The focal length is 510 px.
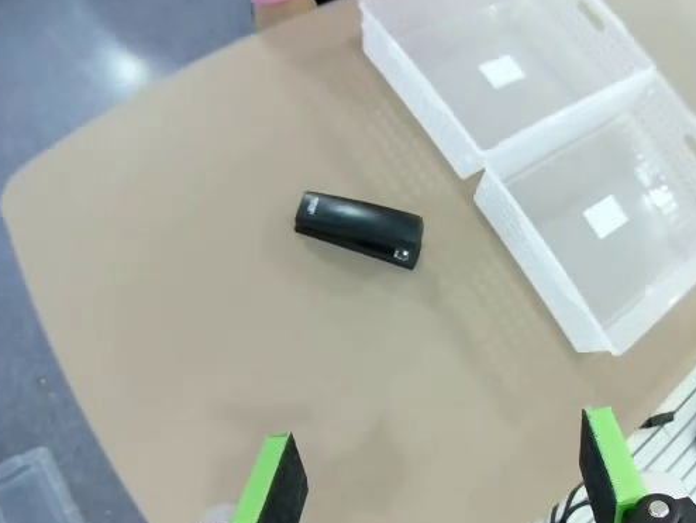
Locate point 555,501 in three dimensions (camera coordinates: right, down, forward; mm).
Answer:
(199, 231, 428)

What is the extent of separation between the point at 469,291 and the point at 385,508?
22.0cm

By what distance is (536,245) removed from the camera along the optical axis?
1.387 ft

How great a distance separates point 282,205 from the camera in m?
0.495

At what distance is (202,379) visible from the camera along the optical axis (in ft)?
1.450

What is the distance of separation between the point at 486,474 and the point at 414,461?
0.070 metres

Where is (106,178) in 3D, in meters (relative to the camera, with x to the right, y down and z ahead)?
(-0.253, -0.089, 0.491)

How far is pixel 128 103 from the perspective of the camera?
51.7 cm

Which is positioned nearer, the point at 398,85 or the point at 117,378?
the point at 117,378

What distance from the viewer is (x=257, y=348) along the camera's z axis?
0.454 m

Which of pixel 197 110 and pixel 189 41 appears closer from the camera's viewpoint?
pixel 197 110

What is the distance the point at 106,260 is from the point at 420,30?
1.417ft

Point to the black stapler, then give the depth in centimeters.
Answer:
(358, 230), 44.6 centimeters

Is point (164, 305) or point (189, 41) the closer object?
point (164, 305)

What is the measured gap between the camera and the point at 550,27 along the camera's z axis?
23.41 inches

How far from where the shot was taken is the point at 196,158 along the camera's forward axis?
0.503 metres

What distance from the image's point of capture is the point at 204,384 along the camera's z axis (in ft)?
1.447

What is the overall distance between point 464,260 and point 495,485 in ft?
0.722
